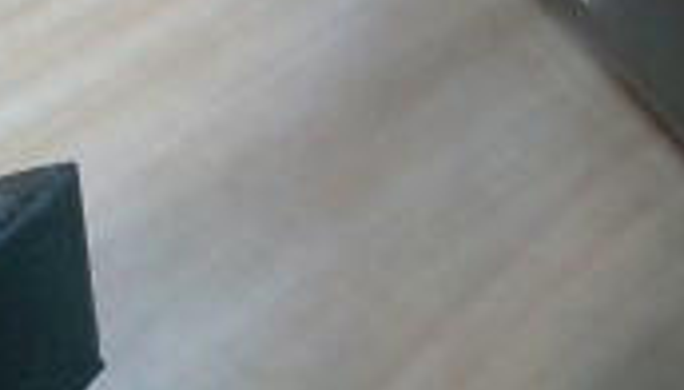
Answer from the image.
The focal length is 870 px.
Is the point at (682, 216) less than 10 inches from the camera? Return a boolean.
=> True
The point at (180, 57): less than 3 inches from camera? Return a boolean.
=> False
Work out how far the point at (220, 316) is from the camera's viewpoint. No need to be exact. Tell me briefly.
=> Approximately 5 inches.
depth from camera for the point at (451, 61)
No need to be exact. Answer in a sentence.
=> I'd estimate 6 inches.
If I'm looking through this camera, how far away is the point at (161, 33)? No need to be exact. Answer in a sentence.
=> I'd estimate 6 inches.
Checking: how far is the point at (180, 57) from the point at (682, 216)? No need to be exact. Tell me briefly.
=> Estimated: 4 inches.
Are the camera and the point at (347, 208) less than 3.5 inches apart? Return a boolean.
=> False
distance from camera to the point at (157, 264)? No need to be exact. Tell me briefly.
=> 5 inches.
